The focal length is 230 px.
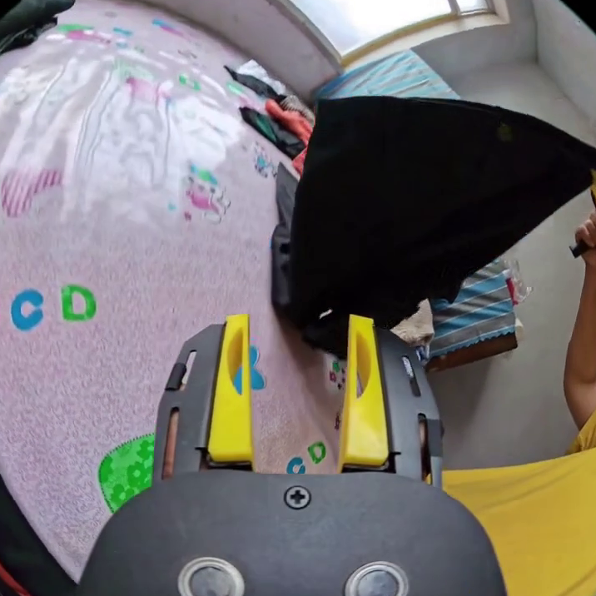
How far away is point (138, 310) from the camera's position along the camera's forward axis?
257 mm

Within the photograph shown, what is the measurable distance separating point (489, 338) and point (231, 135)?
1539 mm

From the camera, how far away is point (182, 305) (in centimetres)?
31.2

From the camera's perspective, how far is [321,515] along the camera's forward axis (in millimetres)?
38

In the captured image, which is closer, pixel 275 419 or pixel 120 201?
pixel 120 201

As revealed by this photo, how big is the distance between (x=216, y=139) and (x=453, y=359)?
152.6 centimetres

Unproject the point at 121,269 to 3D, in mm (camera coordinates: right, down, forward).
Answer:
(-229, -42, 253)

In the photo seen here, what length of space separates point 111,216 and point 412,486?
40.1 centimetres

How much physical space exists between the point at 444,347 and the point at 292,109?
1589mm

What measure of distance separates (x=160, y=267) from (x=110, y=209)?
0.119 m

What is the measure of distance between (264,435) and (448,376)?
77.85 inches

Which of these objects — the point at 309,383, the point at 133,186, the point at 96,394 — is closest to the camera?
the point at 96,394

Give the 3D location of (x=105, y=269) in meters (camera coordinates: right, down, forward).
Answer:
(-0.242, -0.042, 0.236)

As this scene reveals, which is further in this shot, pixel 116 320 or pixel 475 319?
pixel 475 319

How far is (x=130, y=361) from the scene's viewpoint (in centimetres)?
22.6

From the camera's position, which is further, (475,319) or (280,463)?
(475,319)

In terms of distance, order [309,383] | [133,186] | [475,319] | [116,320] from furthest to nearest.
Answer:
[475,319], [309,383], [133,186], [116,320]

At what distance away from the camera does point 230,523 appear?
35mm

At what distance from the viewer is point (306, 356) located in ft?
1.616

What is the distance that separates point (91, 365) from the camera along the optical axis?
7.38 inches

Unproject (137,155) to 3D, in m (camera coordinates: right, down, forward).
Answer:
(-0.283, -0.264, 0.320)

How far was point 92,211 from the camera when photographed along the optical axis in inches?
9.35

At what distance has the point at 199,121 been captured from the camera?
49.0 centimetres
